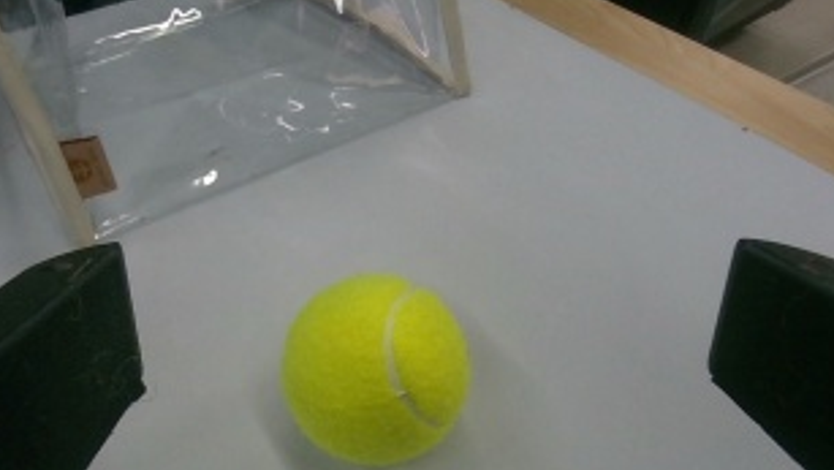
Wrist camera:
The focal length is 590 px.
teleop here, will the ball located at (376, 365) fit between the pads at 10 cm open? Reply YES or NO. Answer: YES.
